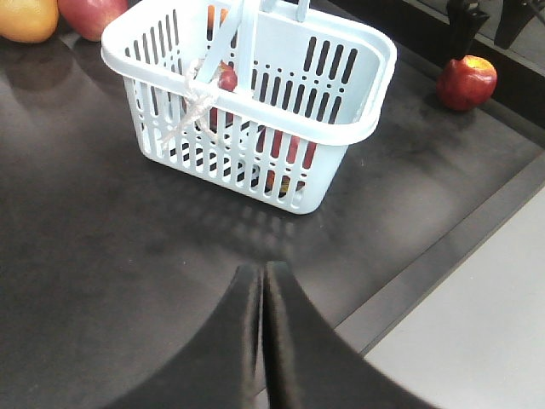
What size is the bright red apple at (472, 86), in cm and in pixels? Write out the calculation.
Actual size ≈ 7.2 cm
Endpoints: (443, 71), (490, 95)
Size in the image = sqrt((490 - 443)^2 + (95 - 71)^2) = 53 px
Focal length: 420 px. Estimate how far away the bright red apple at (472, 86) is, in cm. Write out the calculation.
Distance = focal length * actual size / size in the image = 420 * 7.2 / 53 = 57.1 cm
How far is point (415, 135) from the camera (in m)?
0.59
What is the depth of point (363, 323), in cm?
34.0
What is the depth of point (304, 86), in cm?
57.8
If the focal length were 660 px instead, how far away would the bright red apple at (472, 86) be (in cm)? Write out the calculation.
Distance = focal length * actual size / size in the image = 660 * 7.2 / 53 = 89.7 cm
